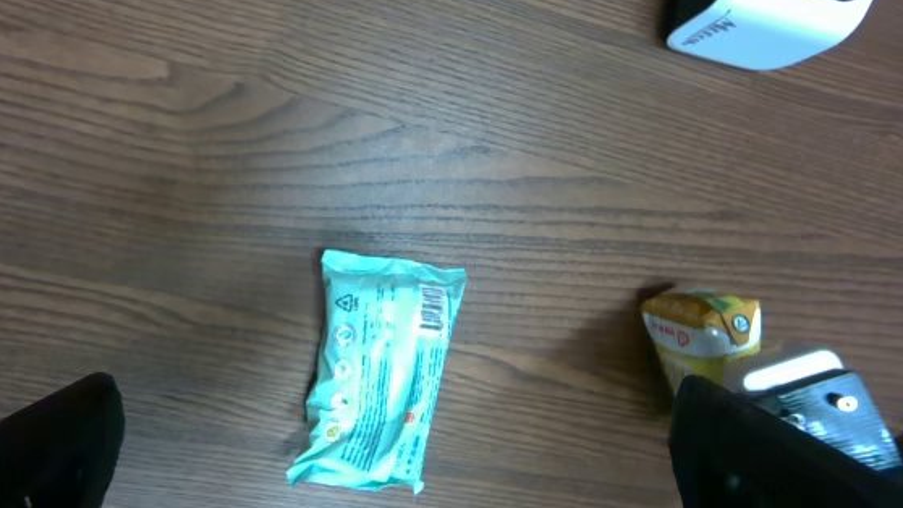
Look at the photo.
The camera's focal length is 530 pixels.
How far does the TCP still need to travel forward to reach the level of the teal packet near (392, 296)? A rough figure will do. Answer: 17 cm
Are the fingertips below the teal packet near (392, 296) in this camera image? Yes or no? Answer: yes
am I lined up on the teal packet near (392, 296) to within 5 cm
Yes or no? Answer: no
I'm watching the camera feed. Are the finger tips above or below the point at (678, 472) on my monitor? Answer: above
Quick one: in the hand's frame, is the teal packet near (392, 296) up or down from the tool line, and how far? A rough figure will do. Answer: 9 cm down
